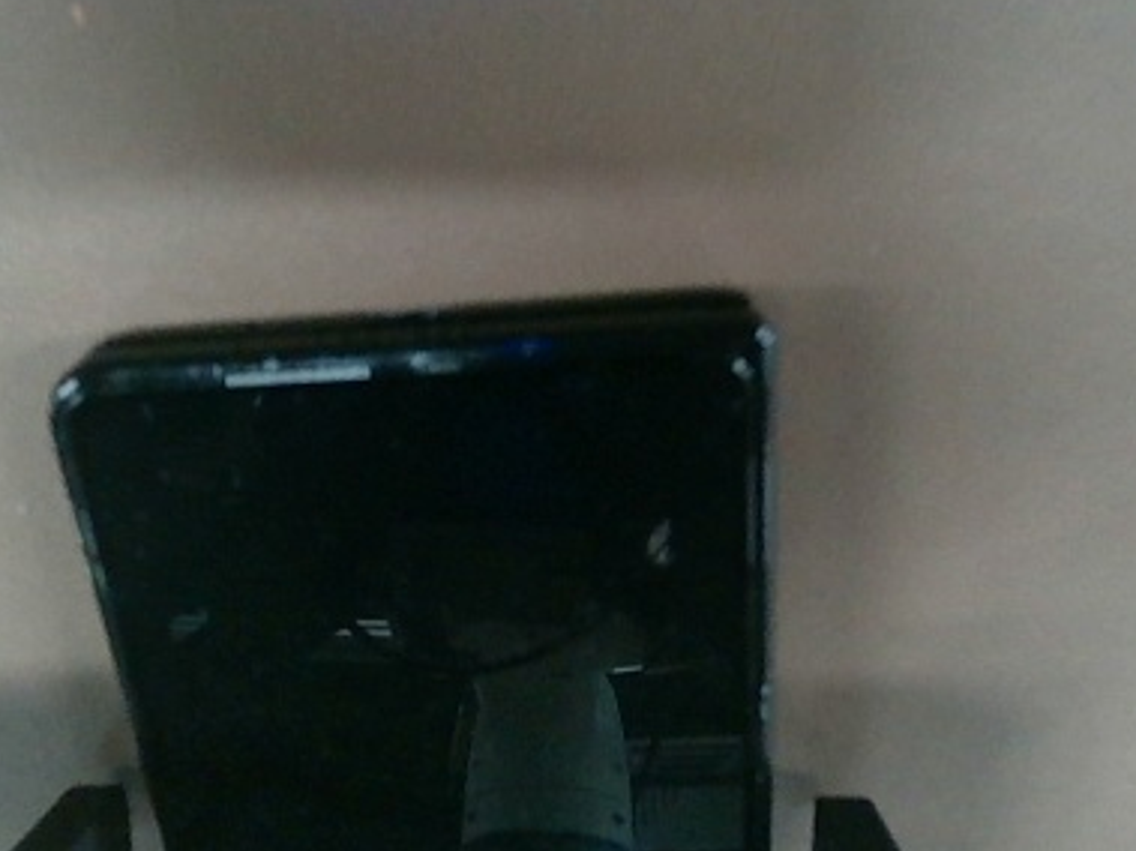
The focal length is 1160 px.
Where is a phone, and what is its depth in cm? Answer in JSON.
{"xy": [427, 567], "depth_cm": 12.0}
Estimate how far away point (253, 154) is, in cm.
11.1
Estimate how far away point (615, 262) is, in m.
0.116
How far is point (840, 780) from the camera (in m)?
0.145
